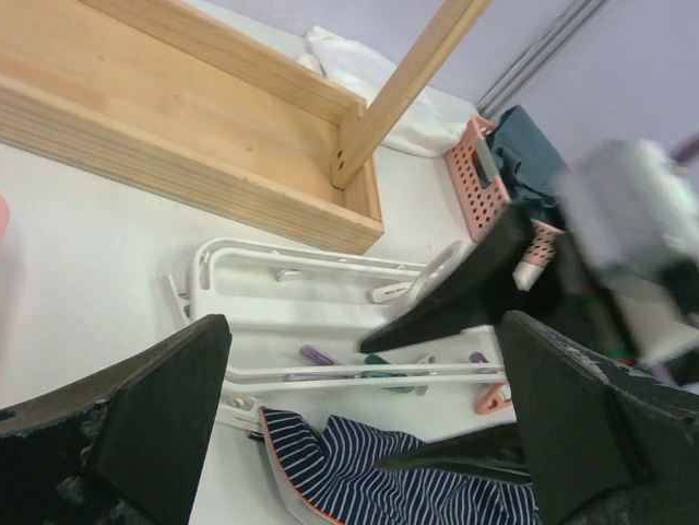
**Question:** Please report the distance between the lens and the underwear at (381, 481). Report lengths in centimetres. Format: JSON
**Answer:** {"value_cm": 35.9}

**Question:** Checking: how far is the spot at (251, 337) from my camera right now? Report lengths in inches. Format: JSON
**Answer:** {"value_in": 15.6}

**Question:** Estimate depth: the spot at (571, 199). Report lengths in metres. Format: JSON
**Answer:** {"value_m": 0.143}

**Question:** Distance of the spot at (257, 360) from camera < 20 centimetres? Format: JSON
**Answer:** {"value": false}

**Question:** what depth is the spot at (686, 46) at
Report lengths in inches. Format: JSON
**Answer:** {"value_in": 29.0}

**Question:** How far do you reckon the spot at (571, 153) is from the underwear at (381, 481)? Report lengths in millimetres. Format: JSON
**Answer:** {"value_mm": 762}

